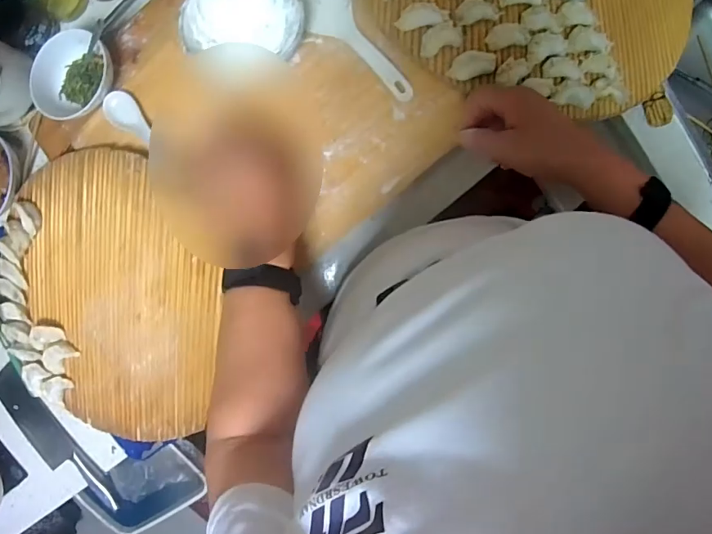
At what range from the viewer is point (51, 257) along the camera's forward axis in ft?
1.901

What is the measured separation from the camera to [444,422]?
22.1 centimetres

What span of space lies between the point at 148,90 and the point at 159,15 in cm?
10.6

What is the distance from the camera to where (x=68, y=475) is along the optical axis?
65.9cm

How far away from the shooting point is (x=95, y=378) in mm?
619

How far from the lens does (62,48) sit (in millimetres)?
513

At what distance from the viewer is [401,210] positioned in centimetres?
64.9

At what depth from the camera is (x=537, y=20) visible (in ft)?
1.663

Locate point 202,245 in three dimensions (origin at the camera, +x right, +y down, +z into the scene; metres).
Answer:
(-0.172, -0.025, 0.547)

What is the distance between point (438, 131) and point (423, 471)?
1.411 feet

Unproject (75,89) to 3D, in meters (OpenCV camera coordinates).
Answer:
(-0.350, -0.227, 0.538)

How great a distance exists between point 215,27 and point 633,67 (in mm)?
516

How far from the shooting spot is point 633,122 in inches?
23.71

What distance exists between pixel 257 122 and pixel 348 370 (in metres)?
0.322

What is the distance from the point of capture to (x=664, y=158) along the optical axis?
612 millimetres

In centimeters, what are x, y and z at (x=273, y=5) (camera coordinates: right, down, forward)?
(-8.7, -29.6, 51.1)
